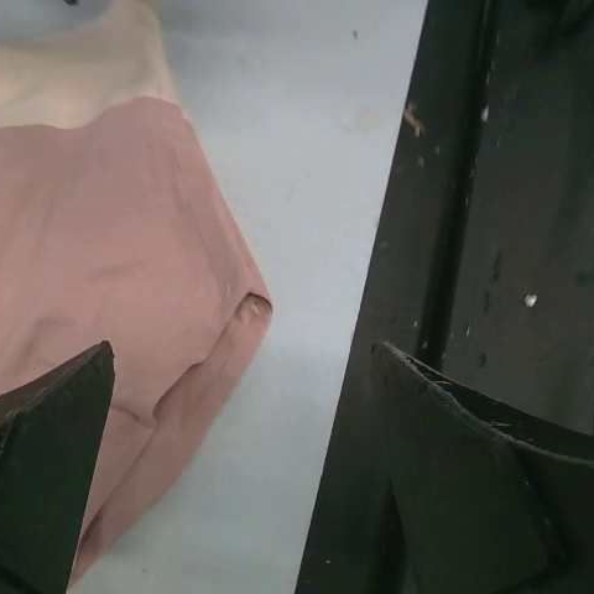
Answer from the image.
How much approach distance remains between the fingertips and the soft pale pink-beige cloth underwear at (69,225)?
96 millimeters.

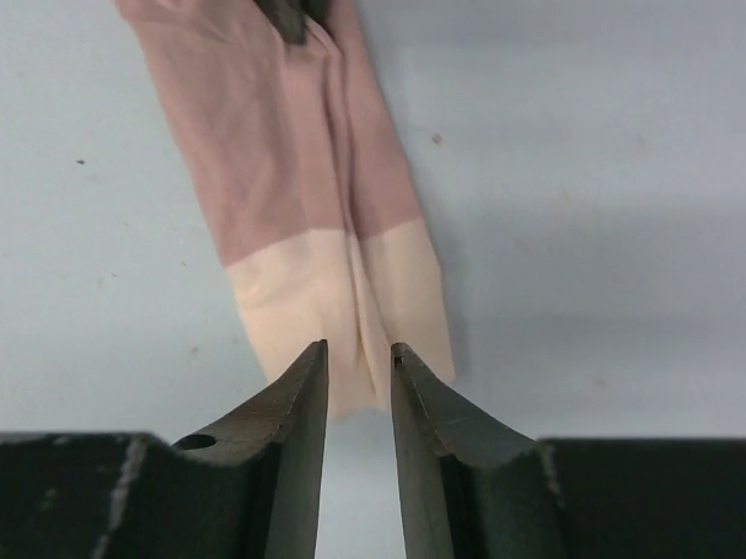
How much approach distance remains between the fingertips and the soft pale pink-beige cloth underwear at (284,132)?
96 millimeters.

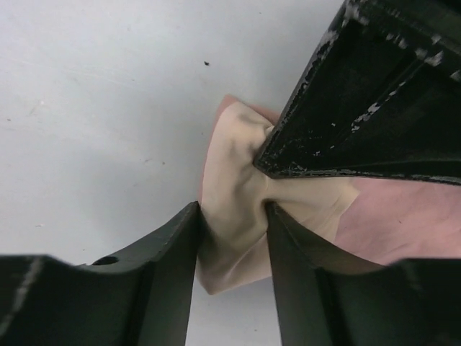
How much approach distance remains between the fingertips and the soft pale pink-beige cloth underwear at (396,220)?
10 millimeters.

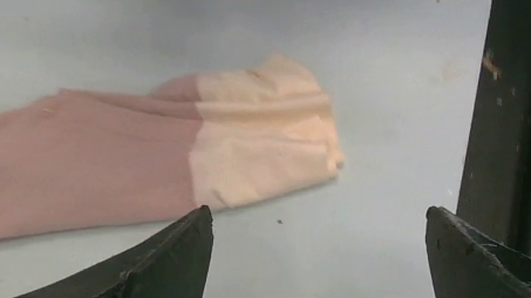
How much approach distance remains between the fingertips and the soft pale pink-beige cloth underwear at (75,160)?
103 millimeters.

